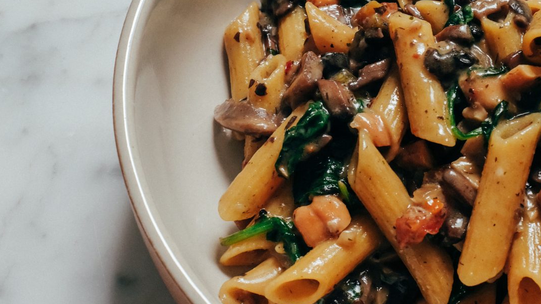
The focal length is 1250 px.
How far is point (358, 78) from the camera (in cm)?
39.0
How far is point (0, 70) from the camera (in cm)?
44.5
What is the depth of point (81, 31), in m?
0.46
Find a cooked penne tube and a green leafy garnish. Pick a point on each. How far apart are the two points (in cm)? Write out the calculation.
Cooked penne tube: pixel (387, 212), depth ~ 35.4 cm
Green leafy garnish: pixel (273, 233), depth ~ 36.8 cm
Difference across the image ~ 3.3 cm
Depth difference = 36.8 - 35.4 = 1.4 cm
Straight-line distance = sqrt(difference across the image**2 + depth difference**2) = sqrt(3.3**2 + 1.4**2) = 3.6 cm
